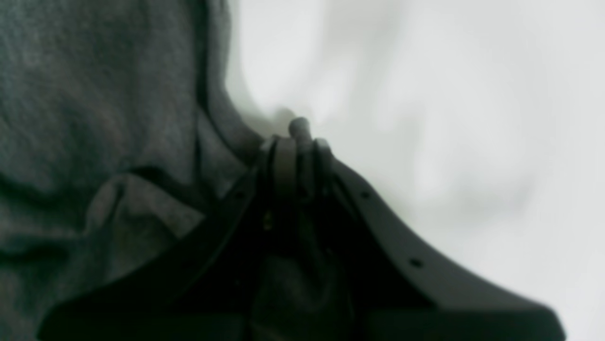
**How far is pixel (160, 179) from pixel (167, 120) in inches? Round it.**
1 inch

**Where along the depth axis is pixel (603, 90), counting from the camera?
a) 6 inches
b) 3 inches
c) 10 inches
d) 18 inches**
a

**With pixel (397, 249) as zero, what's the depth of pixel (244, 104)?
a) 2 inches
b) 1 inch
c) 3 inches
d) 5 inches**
c

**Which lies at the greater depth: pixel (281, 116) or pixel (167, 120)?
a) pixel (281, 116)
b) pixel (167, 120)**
a

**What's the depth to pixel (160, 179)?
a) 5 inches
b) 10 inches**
a

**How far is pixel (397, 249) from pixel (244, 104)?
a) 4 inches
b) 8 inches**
a

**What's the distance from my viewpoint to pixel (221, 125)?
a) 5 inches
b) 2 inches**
a

